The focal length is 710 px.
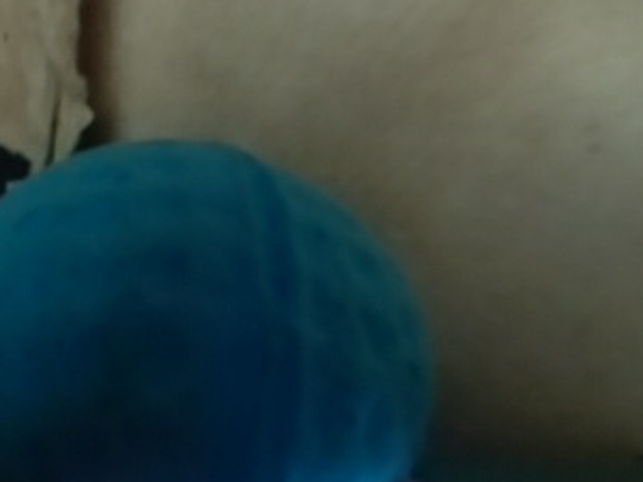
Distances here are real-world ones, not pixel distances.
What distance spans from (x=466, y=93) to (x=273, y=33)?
0.017 meters

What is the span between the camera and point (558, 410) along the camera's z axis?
2.64 inches

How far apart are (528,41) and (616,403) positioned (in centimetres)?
3.3

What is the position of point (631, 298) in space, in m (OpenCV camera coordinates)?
(0.027, 0.005, 0.065)

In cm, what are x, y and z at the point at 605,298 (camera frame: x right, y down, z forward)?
(2.5, 0.5, 6.5)

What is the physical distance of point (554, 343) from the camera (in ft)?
0.216

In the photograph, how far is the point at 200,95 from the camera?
0.062 meters

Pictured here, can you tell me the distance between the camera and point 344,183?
6.3 centimetres

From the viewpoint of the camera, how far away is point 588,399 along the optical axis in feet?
0.219

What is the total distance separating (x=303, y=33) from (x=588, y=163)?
0.087ft

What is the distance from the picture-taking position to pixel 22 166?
0.204 feet

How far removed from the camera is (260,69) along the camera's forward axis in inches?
2.42

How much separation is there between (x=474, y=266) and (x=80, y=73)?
3.9 cm

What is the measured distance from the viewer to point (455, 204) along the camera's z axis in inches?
2.51

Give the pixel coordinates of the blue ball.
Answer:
[181,373]
